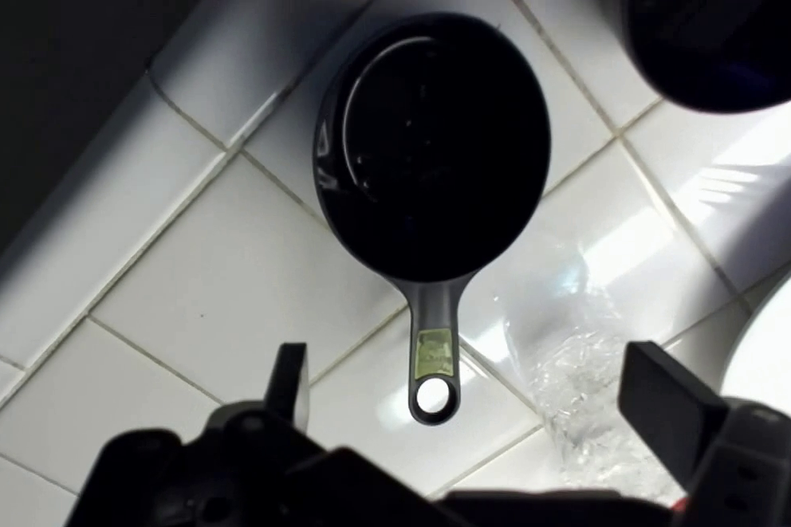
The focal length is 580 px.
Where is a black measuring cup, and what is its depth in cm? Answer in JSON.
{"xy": [434, 144], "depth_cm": 23.1}
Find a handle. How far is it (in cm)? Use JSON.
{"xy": [434, 355], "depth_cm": 23.2}
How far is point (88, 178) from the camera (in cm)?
23.8
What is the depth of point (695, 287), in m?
0.279
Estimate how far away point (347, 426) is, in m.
0.320
